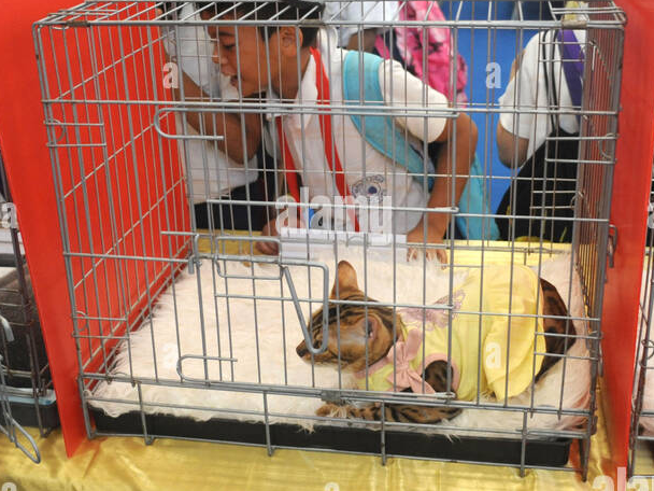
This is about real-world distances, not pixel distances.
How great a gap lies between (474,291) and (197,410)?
1.45 ft

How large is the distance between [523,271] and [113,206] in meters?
0.67

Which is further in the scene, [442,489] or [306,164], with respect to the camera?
[306,164]

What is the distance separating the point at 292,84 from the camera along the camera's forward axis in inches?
61.1

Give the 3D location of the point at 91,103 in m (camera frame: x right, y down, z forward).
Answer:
(-0.33, -0.20, 1.22)

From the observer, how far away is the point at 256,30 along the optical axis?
135 centimetres

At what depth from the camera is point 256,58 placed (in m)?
1.45

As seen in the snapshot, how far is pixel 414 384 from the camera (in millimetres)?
1171

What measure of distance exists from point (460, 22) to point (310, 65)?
2.01ft

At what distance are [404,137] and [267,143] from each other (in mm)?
255

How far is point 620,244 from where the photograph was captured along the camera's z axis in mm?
1100

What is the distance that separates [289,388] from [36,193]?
434 millimetres

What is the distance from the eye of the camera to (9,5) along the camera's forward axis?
110cm

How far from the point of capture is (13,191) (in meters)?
1.10

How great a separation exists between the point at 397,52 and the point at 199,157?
1.86 ft

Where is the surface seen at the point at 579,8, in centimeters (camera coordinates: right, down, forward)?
(37, -35, 126)

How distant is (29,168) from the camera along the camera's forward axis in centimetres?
114

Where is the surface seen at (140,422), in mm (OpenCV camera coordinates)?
(-280, 265, 1282)

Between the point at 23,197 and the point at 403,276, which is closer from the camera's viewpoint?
the point at 23,197

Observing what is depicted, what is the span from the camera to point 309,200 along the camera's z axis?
4.28ft
